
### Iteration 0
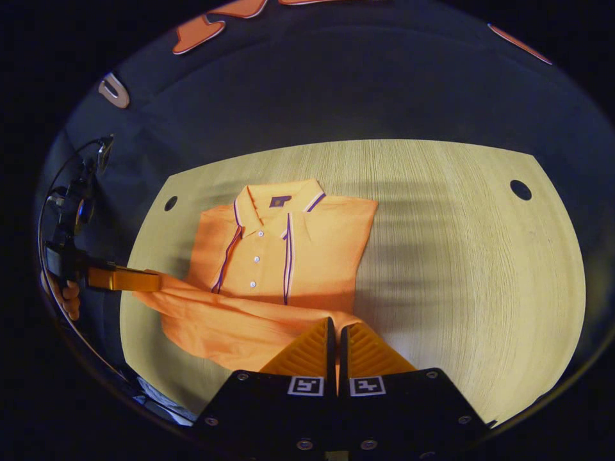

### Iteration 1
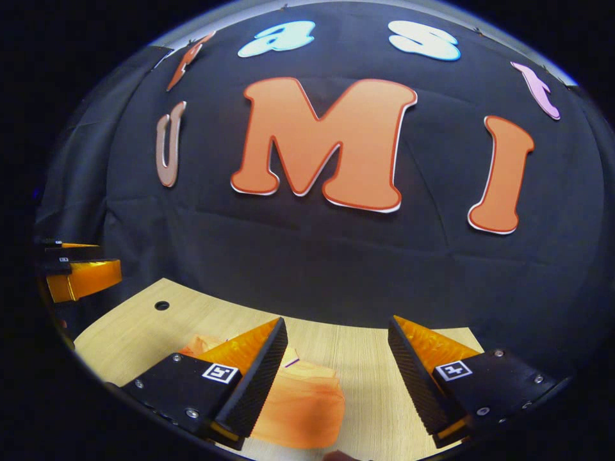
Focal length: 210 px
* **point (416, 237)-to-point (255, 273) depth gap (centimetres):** 12
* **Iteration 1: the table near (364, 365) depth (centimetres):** 35
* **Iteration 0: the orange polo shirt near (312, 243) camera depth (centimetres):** 28
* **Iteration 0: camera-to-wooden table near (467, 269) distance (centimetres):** 21
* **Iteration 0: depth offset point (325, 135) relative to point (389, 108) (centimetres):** 10
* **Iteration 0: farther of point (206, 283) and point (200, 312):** point (206, 283)
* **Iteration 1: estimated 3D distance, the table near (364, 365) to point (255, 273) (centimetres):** 36
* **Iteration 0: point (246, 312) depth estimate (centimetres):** 19
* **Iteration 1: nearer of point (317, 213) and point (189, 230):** point (317, 213)
